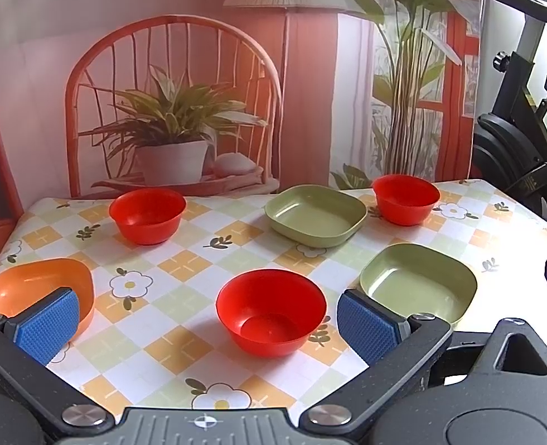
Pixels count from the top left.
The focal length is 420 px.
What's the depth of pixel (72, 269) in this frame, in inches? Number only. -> 19.7
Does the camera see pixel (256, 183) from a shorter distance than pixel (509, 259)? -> no
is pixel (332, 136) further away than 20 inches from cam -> yes
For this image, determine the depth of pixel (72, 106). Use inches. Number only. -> 25.8
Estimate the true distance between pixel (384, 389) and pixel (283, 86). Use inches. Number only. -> 29.9
